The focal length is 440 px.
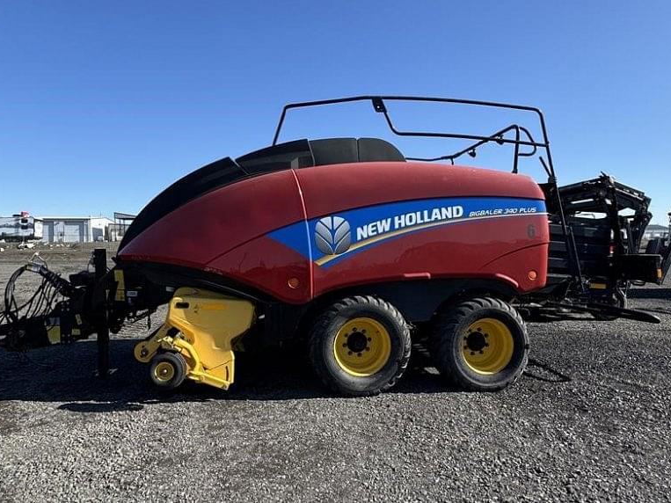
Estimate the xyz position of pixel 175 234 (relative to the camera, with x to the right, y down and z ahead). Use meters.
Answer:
(-1.40, -0.15, 3.86)

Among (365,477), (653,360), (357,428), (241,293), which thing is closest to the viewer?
(365,477)

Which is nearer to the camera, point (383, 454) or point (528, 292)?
point (383, 454)

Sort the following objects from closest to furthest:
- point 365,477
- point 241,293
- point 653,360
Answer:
point 365,477
point 241,293
point 653,360

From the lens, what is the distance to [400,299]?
4110mm

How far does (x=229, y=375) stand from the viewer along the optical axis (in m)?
3.89

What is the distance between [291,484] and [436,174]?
2830 mm

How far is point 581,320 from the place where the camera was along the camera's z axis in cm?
705

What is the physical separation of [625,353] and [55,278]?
6584mm

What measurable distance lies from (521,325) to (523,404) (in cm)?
73

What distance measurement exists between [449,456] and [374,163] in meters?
2.54

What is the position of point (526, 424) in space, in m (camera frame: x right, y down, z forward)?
(1.47, 1.33, 3.42)

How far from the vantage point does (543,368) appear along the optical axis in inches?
193

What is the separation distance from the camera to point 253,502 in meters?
2.45

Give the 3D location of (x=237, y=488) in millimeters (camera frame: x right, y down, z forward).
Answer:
(-576, 1385, 2584)

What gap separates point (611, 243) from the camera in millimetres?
5991

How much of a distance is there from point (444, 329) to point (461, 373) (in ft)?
1.41

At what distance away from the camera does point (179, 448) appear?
304 centimetres

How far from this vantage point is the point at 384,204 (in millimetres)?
3942

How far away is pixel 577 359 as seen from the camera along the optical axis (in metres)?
5.22

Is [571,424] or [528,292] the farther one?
[528,292]

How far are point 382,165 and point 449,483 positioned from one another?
2648 mm

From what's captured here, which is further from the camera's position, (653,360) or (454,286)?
(653,360)
